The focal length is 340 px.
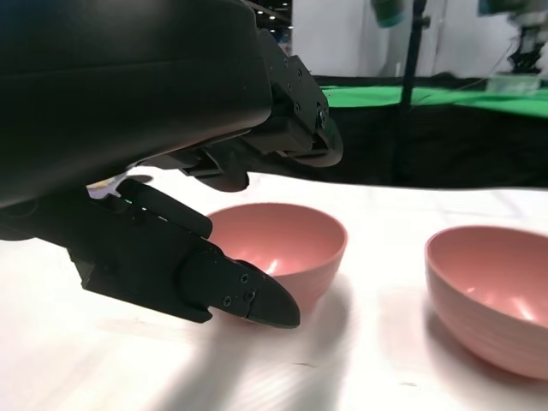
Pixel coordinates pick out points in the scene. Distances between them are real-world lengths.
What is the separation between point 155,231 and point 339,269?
9.71 inches

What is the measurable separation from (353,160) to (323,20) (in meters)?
1.55

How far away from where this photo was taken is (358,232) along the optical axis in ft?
1.28

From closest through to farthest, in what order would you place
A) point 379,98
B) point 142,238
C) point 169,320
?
point 142,238 → point 169,320 → point 379,98

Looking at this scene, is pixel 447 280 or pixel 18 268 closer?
pixel 447 280

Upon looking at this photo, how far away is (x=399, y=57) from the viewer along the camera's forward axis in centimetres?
160.6

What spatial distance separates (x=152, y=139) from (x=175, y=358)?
191 mm

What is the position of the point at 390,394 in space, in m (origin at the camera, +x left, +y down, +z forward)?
(-0.064, 0.108, 0.193)

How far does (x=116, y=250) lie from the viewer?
0.276 feet

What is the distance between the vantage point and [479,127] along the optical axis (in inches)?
30.87

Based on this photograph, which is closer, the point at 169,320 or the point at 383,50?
the point at 169,320

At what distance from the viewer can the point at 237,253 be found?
0.938 feet

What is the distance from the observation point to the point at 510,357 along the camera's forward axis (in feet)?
0.59

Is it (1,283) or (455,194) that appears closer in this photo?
(1,283)

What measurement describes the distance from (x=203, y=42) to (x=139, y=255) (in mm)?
55

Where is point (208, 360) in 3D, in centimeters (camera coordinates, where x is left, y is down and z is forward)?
(4.5, 9.9, 21.6)

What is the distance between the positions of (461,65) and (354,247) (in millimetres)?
1750

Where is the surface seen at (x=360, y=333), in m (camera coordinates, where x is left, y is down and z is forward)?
(-0.057, 0.090, 0.238)

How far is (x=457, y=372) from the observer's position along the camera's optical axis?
0.681 feet

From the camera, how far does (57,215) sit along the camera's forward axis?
74 millimetres

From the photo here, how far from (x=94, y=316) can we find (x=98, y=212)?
215mm

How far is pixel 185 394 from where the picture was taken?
193 millimetres

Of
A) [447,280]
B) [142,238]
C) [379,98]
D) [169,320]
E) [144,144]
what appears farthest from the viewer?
[379,98]
